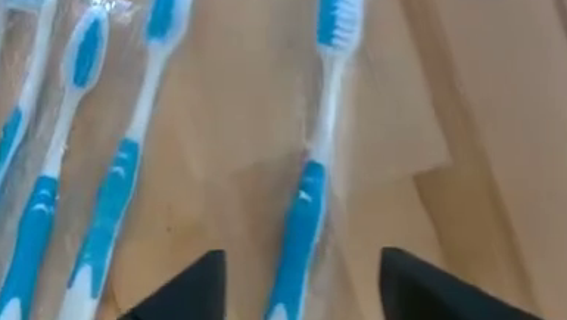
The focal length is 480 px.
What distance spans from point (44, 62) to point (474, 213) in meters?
0.165

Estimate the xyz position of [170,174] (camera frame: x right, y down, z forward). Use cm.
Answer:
(-4.2, 0.6, 17.7)

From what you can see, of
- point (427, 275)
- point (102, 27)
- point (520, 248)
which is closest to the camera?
point (427, 275)

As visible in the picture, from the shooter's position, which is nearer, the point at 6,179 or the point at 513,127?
the point at 513,127

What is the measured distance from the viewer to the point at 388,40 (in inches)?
6.46

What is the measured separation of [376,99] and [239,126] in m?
0.048

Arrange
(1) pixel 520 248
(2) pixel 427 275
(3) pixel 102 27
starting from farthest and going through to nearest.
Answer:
(3) pixel 102 27, (1) pixel 520 248, (2) pixel 427 275

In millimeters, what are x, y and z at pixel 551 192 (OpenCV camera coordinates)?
(86, 11, 156)

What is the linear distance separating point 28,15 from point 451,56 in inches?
6.18

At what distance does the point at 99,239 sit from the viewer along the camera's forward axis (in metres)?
0.176

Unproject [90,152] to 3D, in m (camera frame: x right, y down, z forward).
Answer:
(-0.074, -0.003, 0.181)

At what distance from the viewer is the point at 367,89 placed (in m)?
0.166

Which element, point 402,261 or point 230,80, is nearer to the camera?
point 402,261

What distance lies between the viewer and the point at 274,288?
168 mm

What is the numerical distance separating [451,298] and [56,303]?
0.523ft

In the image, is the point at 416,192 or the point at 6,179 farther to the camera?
the point at 6,179

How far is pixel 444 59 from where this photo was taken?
16.1 centimetres

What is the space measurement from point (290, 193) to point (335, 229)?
0.020 m

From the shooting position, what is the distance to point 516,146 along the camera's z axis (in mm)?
158

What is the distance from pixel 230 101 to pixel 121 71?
4.3 centimetres

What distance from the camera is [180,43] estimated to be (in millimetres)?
176

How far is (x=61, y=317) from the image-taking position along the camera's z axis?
0.585 ft

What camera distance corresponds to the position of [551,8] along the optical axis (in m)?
0.157
